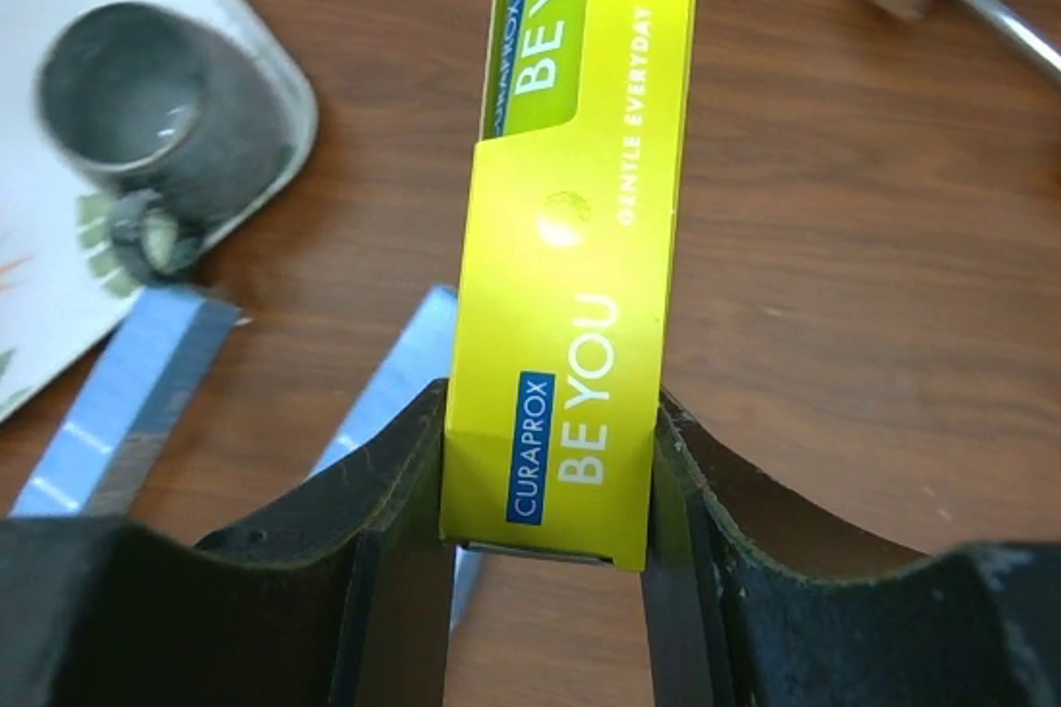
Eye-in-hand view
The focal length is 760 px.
[request] To reach where the yellow Curaprox toothpaste box at pixel 571,219 sits, must the grey mug at pixel 159,109 move closer to the camera or farther from the camera?
(A) closer
(B) farther
[reply] (A) closer
[request] Compared with 5.9 centimeters, is the grey mug at pixel 159,109 narrower?
(A) No
(B) Yes
[reply] (A) No
[request] Someone wants to drag the grey mug at pixel 159,109 to the yellow Curaprox toothpaste box at pixel 571,219. Do they drag it right or left in the picture?
(A) right
(B) left
[reply] (A) right
[request] In image coordinates, must the yellow Curaprox toothpaste box at pixel 571,219 move up or down to reach the grey mug at pixel 159,109?
(A) down
(B) up
[reply] (B) up
